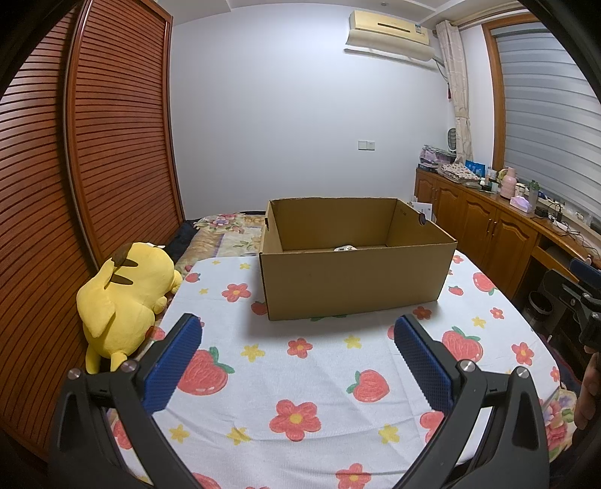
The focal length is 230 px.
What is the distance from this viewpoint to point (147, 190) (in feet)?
2.77

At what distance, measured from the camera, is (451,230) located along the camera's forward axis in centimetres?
164.5

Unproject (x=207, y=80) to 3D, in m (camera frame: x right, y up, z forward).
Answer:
(-0.827, 1.533, 1.563)

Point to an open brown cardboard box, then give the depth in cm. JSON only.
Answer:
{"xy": [353, 281], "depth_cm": 31.3}

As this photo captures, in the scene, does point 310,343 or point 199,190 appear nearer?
point 310,343

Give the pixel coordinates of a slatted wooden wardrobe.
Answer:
(94, 151)

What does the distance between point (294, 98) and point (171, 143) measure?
4.041ft

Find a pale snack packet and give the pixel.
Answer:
[344,248]

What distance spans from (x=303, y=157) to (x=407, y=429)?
2116 mm

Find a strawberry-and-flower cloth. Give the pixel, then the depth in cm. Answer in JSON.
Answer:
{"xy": [300, 360], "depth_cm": 27.7}

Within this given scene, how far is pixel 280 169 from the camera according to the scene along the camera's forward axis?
2.05 m

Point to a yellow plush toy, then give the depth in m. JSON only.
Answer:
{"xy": [124, 289], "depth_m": 0.507}

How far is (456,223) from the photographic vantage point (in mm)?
1567

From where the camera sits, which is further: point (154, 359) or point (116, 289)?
point (116, 289)

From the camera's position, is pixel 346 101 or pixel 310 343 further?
pixel 346 101

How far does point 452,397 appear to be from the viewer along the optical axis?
0.172 ft

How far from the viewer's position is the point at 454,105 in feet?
4.87

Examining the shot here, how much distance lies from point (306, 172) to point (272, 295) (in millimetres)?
1938

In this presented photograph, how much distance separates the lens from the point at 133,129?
670 millimetres

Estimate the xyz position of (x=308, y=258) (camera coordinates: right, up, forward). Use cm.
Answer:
(1.2, -1.1, 28.7)

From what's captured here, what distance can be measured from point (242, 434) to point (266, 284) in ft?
0.64

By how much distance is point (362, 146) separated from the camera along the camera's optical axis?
1.98 meters
